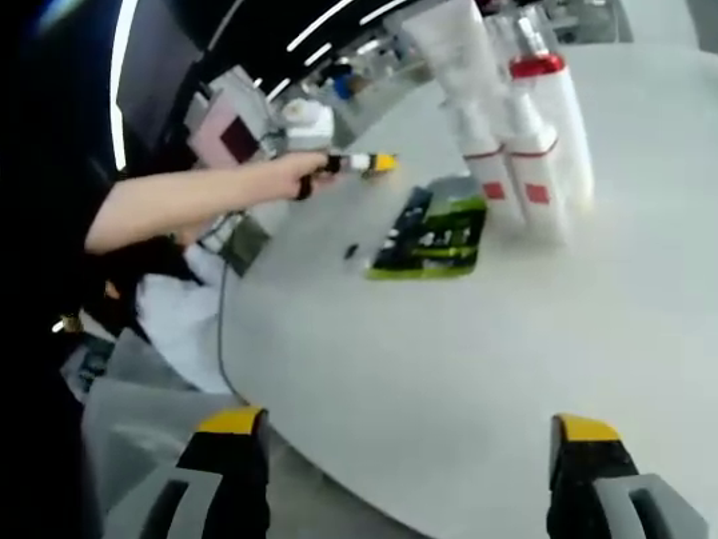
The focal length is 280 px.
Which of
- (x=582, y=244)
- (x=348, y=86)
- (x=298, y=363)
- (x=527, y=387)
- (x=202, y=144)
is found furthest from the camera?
(x=348, y=86)

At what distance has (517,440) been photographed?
11.2 cm

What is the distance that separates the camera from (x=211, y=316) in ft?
1.99

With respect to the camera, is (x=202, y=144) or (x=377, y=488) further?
(x=202, y=144)

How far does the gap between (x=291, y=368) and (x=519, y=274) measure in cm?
23.0

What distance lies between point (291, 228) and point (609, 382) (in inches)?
22.10

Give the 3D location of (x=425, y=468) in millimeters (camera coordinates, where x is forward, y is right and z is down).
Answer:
(132, 35, 116)

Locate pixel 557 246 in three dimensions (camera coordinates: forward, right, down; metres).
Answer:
(0.171, 0.144, -0.019)

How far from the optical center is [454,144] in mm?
385

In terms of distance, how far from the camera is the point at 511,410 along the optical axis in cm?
12.5

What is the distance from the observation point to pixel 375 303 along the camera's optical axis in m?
0.26

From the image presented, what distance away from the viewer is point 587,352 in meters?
0.11

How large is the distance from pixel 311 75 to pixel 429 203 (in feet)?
17.41

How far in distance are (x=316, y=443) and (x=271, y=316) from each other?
0.700ft

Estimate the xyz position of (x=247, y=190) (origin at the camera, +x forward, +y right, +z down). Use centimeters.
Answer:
(35.1, -15.2, -10.6)

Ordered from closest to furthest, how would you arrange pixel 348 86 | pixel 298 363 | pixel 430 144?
pixel 298 363 < pixel 430 144 < pixel 348 86

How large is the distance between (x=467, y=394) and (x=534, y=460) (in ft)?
0.20

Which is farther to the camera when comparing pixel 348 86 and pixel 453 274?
pixel 348 86

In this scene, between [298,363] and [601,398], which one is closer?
[601,398]

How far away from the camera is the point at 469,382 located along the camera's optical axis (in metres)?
0.15

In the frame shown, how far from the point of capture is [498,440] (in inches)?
4.66

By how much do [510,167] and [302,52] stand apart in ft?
18.17

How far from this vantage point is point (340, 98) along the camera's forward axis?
8.839 feet
